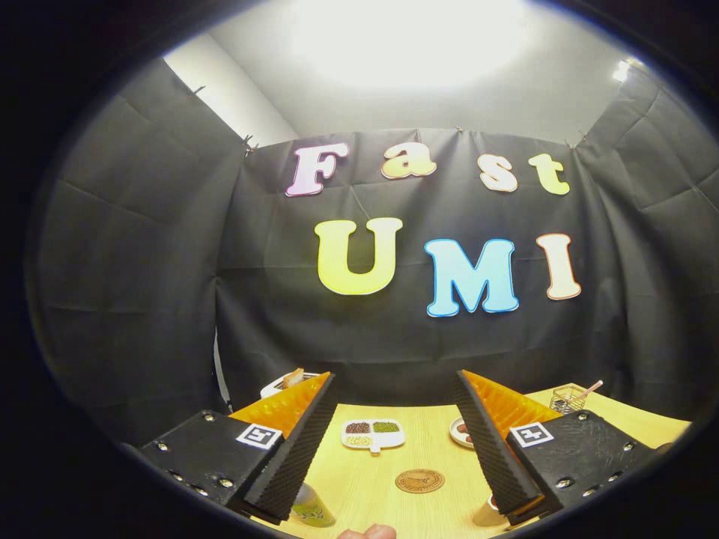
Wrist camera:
In this photo, of the white divided dish at (374,433) and the spot at (203,367), the more distant one is the spot at (203,367).
The depth of the spot at (263,236) is 91 centimeters.
Looking at the spot at (326,171) and the spot at (452,227), the one further back is the spot at (326,171).
The distance between the lens and the spot at (282,116) is 175 centimeters.
Relative to the camera, the spot at (360,340) sits at a depth of 77 centimeters.
The camera's distance to the spot at (243,356) comes out to 82 centimeters.
Going straight from the white divided dish at (374,433) to the spot at (243,356) covers 59 centimeters.
